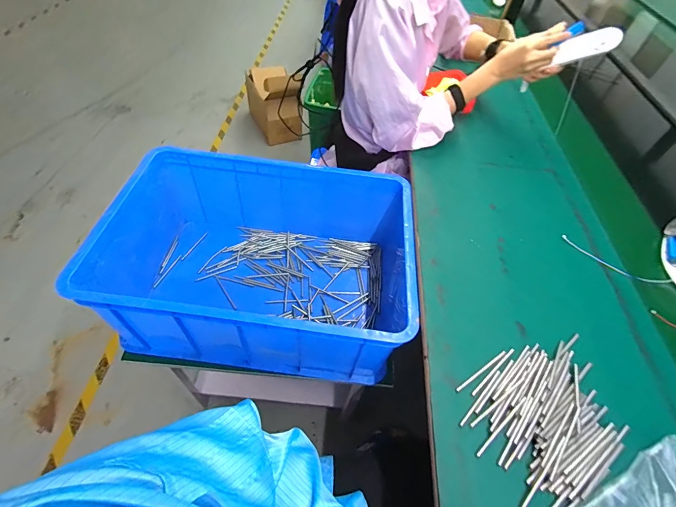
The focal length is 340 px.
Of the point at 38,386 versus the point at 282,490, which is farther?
the point at 38,386

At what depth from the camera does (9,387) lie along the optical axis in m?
1.171

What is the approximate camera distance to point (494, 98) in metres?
0.962

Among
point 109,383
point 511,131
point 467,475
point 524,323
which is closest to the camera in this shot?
point 467,475

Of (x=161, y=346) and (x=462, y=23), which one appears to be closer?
(x=161, y=346)

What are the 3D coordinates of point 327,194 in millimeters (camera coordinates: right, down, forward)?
(-28, -151, 876)

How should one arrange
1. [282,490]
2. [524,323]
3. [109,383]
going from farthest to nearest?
[109,383], [524,323], [282,490]

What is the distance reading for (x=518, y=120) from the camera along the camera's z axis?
3.076ft

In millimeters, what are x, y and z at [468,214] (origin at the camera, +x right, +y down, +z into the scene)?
(274, -82, 725)

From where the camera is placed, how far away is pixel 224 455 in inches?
11.50

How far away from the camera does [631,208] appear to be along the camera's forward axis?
0.782m

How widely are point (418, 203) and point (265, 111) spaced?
147.8cm

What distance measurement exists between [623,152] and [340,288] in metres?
1.842

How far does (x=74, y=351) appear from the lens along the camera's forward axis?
125.0 cm

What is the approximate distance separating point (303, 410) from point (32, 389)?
3.095 feet

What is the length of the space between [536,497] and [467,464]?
0.084m

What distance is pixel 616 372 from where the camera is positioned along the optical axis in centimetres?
53.1

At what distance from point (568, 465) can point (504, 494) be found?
0.095m

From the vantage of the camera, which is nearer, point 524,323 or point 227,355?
point 524,323

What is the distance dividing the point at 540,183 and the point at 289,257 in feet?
2.072

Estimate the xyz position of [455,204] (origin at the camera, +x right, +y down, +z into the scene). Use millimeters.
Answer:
(253, -107, 740)

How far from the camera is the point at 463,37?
0.988 m

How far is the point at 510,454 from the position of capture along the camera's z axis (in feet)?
1.480
